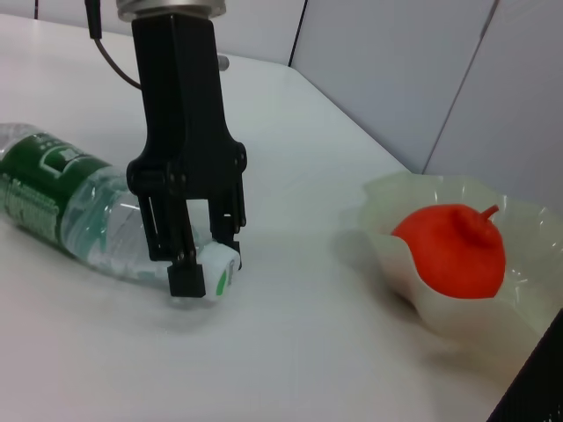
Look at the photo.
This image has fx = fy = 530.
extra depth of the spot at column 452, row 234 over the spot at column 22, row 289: 8.2 cm
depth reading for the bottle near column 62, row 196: 30.6 cm
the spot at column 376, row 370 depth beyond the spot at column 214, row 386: 4.4 cm
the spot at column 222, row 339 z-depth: 31.0 cm
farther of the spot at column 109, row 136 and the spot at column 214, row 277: the spot at column 109, row 136
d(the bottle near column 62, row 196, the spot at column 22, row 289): 5.6 cm
